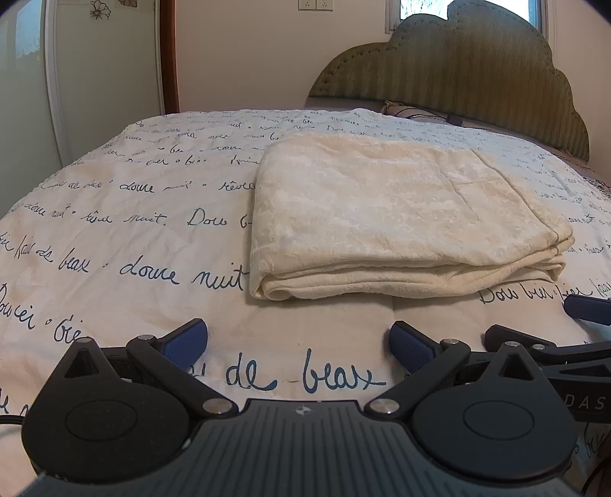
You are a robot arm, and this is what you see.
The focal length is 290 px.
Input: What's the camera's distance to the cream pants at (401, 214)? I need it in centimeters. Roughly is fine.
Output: It's about 22 cm away.
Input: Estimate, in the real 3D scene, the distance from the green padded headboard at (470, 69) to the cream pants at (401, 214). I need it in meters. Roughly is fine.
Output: I get 1.61 m.
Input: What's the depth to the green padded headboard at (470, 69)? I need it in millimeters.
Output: It's 1128 mm away.
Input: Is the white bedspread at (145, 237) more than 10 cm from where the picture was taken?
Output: yes
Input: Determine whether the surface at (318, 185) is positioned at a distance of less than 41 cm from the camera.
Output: yes
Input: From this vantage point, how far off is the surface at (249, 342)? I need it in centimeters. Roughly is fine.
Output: About 16 cm from the camera.
